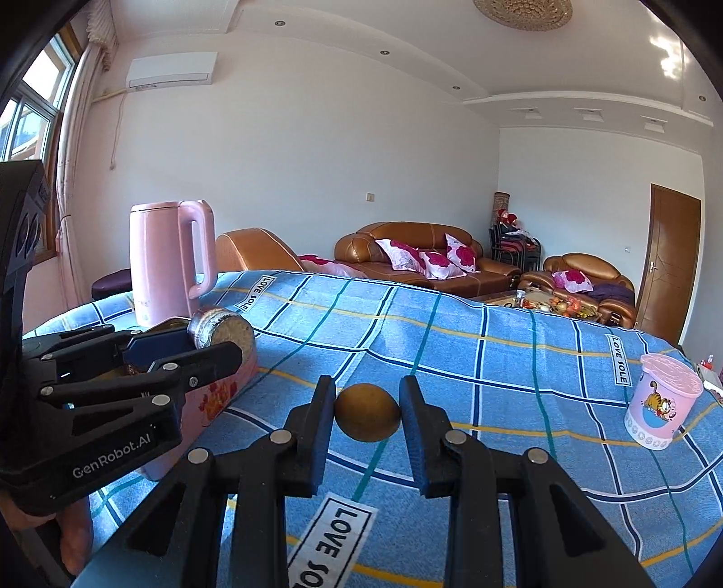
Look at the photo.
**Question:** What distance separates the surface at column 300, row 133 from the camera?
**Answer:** Around 211.1 centimeters

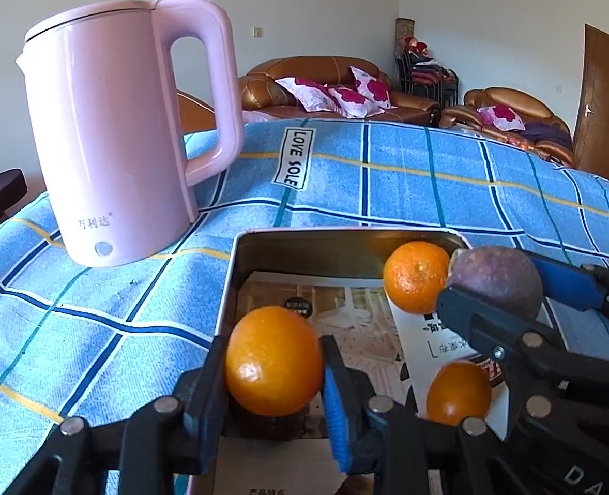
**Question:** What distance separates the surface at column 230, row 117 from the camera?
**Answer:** Around 24.3 centimeters

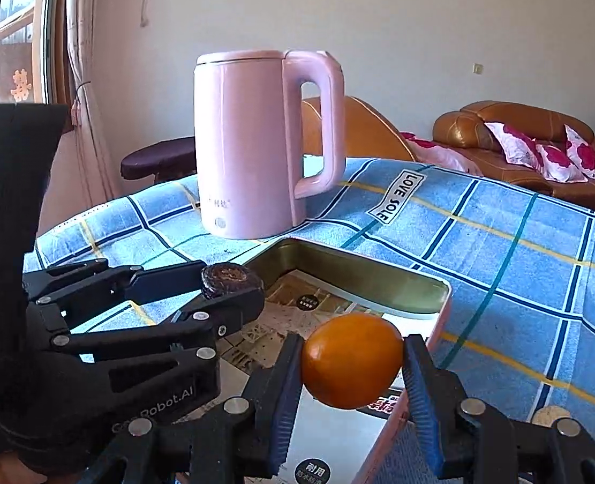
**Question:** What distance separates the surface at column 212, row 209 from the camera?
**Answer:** Around 38.3 centimeters

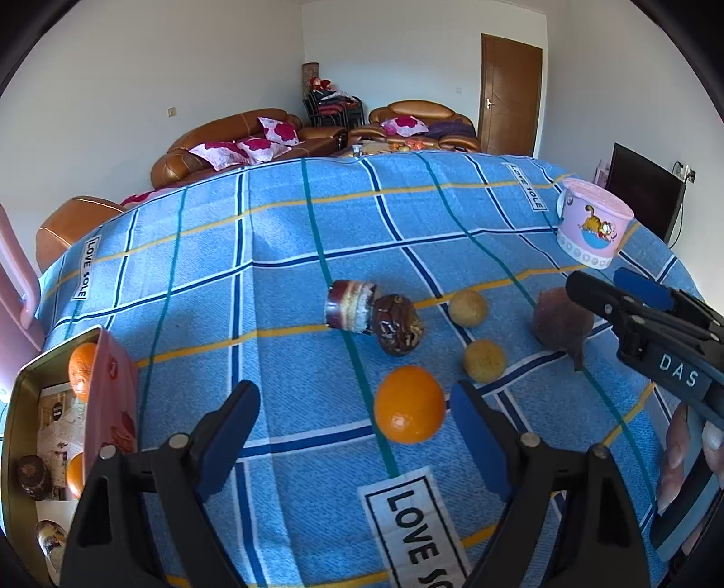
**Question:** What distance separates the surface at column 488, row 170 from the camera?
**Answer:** Around 31.8 centimeters

